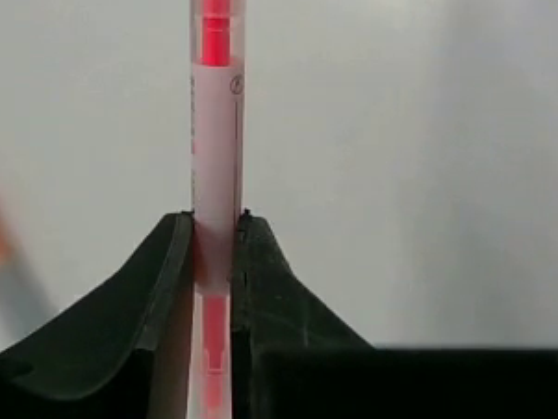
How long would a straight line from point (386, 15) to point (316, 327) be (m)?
My estimate is 0.201 m.
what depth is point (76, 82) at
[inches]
12.4 in.
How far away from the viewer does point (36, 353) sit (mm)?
Depth: 81 mm.
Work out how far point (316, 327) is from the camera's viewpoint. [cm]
Approximately 9.0 cm.
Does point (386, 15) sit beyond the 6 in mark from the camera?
yes
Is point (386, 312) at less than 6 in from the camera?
no
